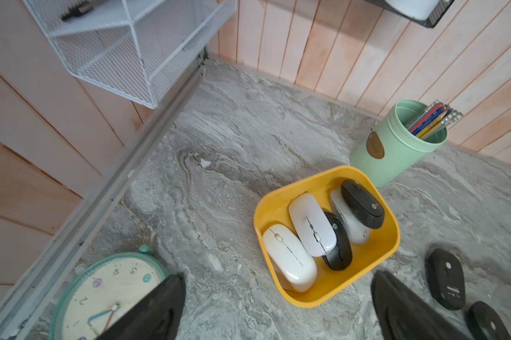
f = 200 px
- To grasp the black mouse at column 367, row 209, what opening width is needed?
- 44mm
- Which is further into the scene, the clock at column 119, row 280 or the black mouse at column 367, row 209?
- The black mouse
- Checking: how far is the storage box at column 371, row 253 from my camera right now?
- 341mm
